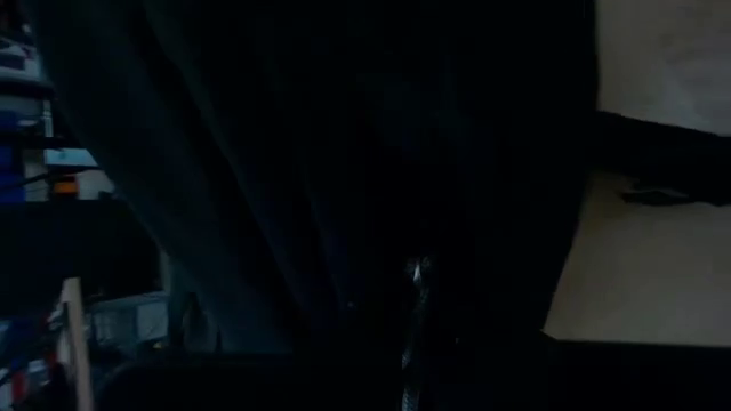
Pixel (691, 332) has a depth from the camera of 16 cm.
Looking through the camera, pixel (85, 239) is about 293 cm away.
The actual distance between pixel (604, 210) and pixel (576, 292) is close to 4 cm.
The range from the camera to pixel (576, 292) is 19 cm.
